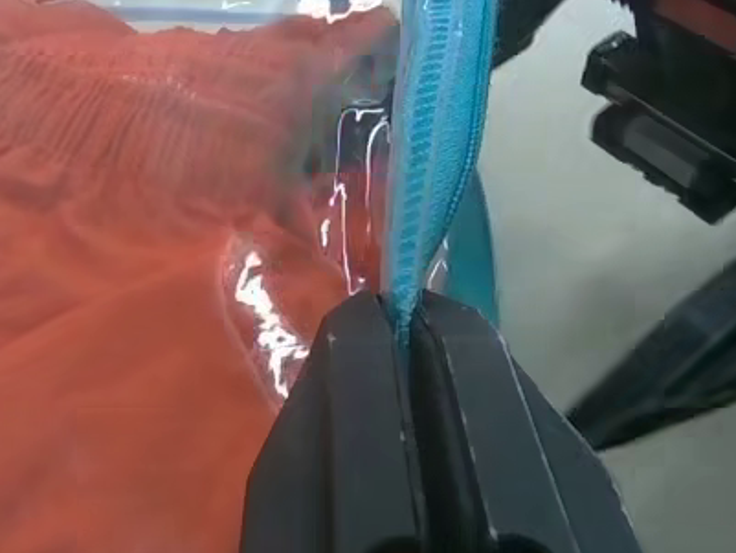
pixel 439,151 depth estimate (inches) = 3.7
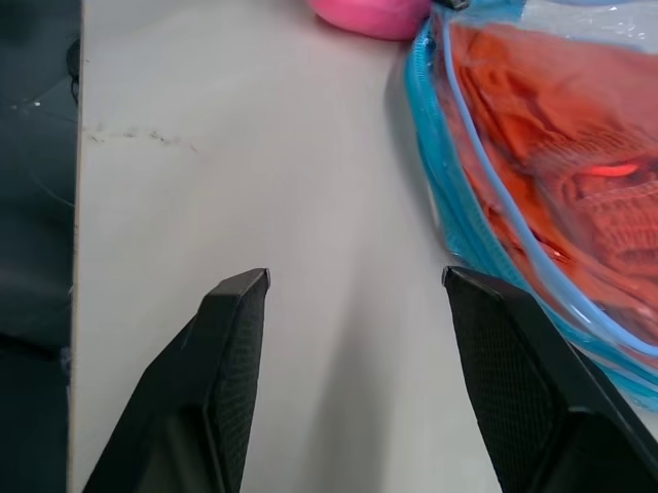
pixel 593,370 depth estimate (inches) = 2.4
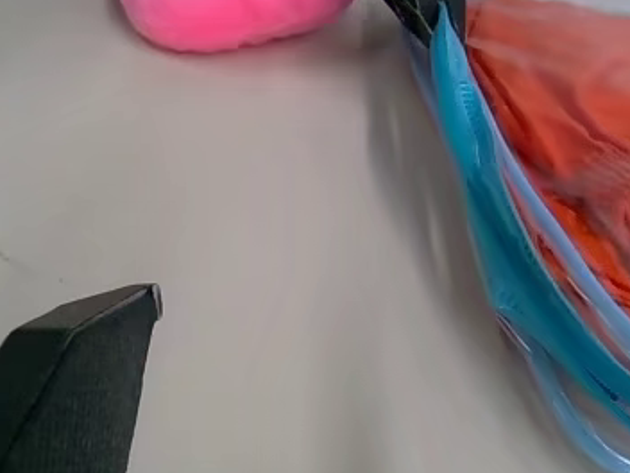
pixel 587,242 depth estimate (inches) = 7.9
